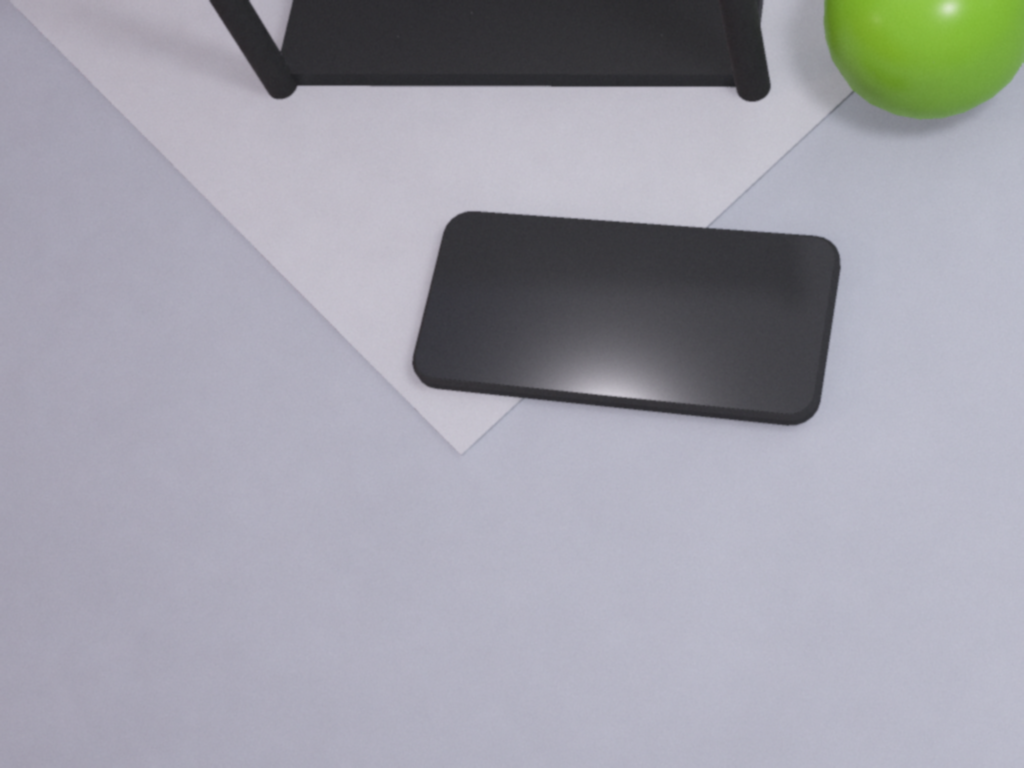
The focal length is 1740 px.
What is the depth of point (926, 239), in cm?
64.9
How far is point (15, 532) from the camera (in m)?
0.69
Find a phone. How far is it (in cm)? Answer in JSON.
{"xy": [631, 316], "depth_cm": 65.3}
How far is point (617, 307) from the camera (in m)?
0.66
